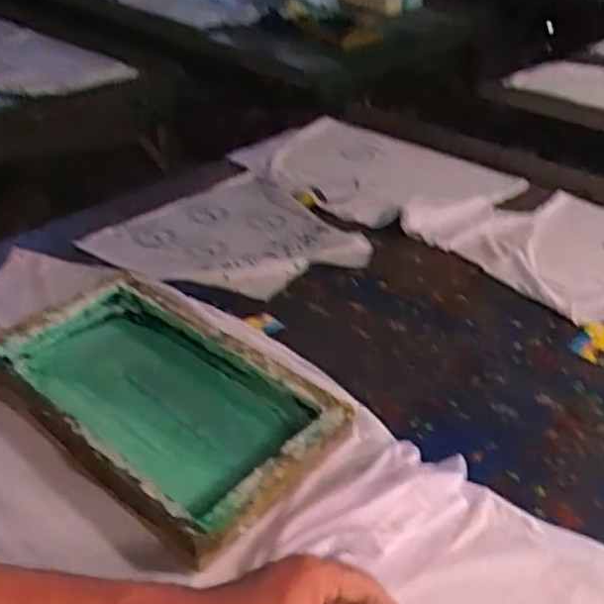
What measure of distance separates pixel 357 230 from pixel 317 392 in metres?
0.475

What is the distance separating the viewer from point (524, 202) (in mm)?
1278

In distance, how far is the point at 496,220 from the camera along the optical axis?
3.996 feet

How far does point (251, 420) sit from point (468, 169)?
0.920 m

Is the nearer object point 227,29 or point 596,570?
point 596,570

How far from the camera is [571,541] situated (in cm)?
67.9

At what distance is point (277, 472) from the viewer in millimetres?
674

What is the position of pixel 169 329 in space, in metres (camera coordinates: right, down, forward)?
(-0.175, 0.036, 0.897)

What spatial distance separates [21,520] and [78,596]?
0.836 feet

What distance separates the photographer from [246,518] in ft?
2.090

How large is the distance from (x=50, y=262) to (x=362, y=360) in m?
0.510

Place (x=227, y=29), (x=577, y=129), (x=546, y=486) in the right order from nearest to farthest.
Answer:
(x=546, y=486)
(x=577, y=129)
(x=227, y=29)

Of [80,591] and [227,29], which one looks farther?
[227,29]

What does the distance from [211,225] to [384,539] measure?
0.730 meters

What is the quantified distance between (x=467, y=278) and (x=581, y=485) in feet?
1.391

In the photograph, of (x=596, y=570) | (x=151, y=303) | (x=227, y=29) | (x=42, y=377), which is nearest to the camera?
(x=596, y=570)

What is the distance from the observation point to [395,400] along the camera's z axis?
2.916 ft

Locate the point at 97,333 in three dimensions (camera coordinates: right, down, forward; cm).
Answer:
(-27.1, 4.1, 89.9)

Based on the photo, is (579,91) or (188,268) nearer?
(188,268)

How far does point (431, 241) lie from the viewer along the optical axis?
3.857 ft

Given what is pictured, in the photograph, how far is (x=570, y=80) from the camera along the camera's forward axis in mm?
1979

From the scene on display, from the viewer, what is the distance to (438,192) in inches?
56.28

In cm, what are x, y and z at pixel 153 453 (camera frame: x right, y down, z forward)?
(-16.4, 16.9, 74.9)
